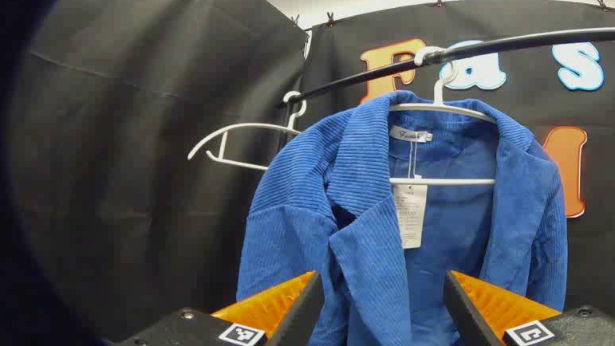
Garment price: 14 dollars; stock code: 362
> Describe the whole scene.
A blue corduroy jacket hangs on a white hanger from a dark rail, with an empty white hanger beside it. Behind them is a black backdrop with orange and blue letters on it. Two orange and black gripper fingers reach in from the bottom of the view.
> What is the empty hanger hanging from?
The empty hanger is hanging from the dark rail.
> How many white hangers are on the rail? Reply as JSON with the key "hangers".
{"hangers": 2}
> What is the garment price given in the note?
The garment price given is 14 dollars.
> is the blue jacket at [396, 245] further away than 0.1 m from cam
Yes
